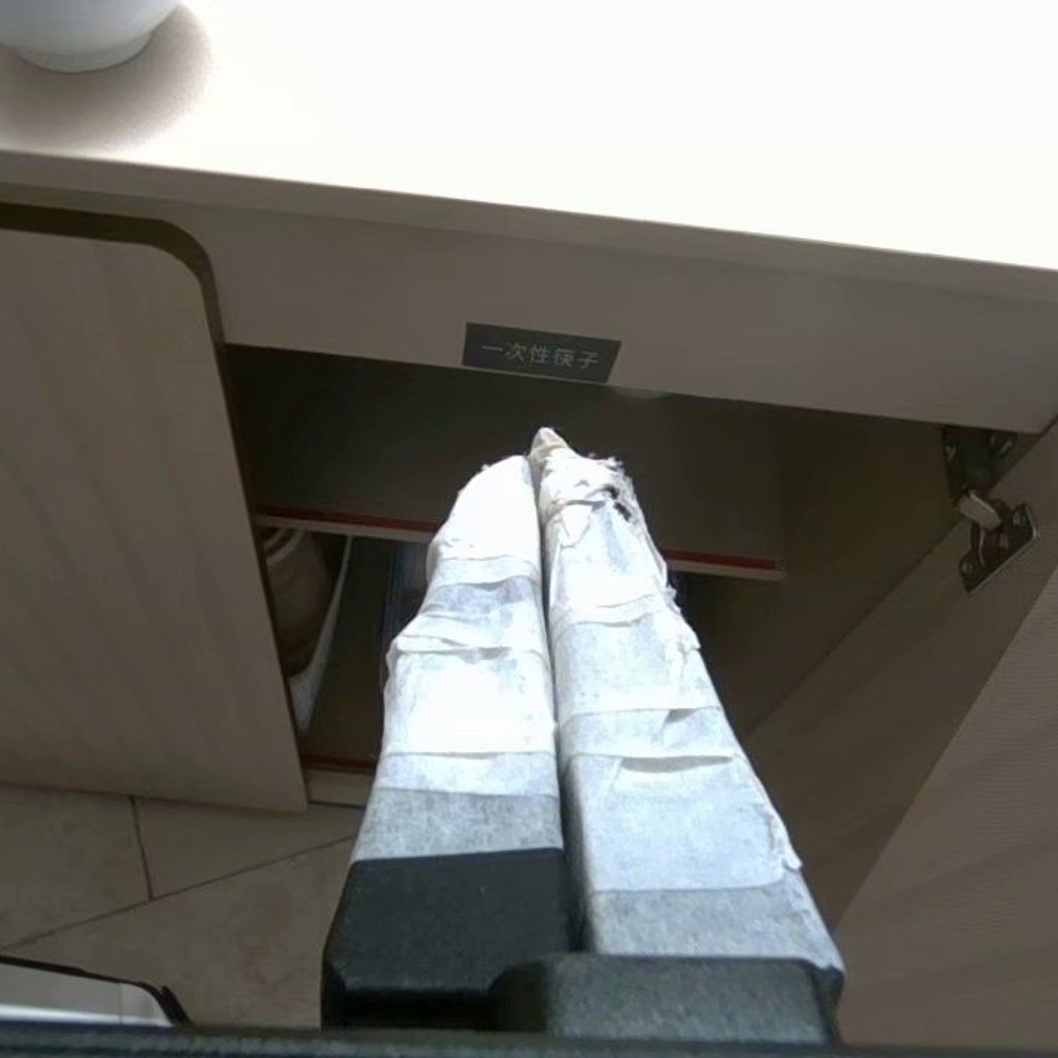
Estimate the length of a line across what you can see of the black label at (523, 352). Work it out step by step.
Physical span ≈ 6.9 cm
Edge pixels: (463, 345), (615, 363)
Span in pixels = √((615 - 463)² + (363 - 345)²) = 153 px
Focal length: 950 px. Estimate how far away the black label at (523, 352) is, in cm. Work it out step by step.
Distance from the camera = focal length × physical span / span in pixels = 950 × 6.9 / 153 = 42.8 cm
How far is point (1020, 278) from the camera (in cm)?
35.2
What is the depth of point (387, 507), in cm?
77.4
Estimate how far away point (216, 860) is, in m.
1.085
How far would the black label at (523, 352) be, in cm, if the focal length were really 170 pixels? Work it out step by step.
Distance from the camera = focal length × physical span / span in pixels = 170 × 6.9 / 153 = 7.7 cm
